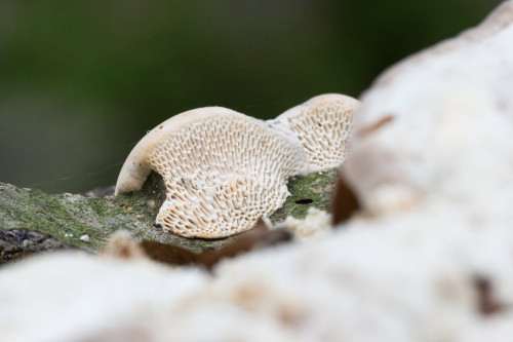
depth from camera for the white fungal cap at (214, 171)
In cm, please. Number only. 24.2
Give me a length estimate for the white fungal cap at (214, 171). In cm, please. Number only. 4.2
